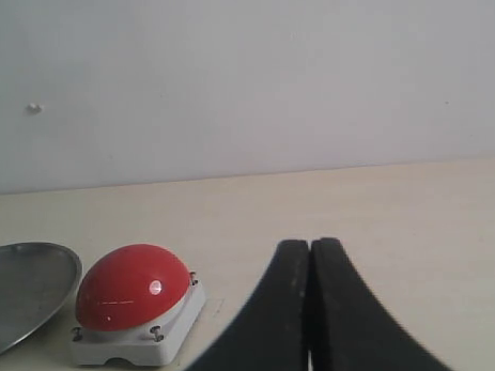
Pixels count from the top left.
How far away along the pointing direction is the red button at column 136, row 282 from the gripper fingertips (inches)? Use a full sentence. The fingertips would draw level with the red button at column 136, row 282 after a forward move of 9.7 in.
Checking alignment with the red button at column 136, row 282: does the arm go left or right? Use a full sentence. Relative to my fingers, the red button at column 136, row 282 is on my left.
